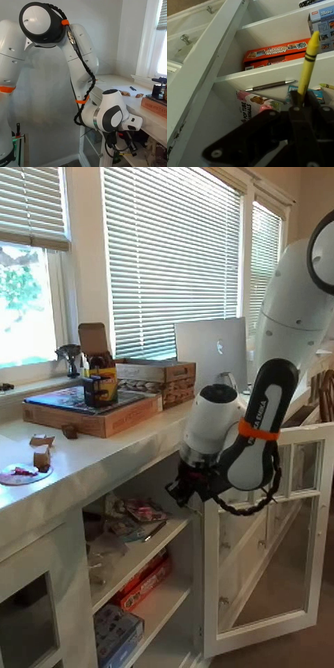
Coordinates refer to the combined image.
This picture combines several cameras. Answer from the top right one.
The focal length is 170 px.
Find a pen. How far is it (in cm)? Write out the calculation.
Pixel: (271, 86)
Edges: (245, 91), (296, 80)
Size in the image = sqrt((296 - 245)**2 + (91 - 80)**2) = 52 px
Physical size ~ 13.9 cm
Distance from the camera = focal length * physical size / size in the image = 170 * 13.9 / 52 = 45.4 cm
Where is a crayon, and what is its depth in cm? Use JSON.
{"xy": [307, 65], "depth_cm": 13.9}
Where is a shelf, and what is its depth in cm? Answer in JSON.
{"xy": [240, 83], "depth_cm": 44.9}
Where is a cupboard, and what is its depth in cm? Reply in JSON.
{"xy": [190, 81], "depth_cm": 36.7}
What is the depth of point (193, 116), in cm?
36.1
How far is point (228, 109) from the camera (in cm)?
53.6
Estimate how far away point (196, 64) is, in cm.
40.4
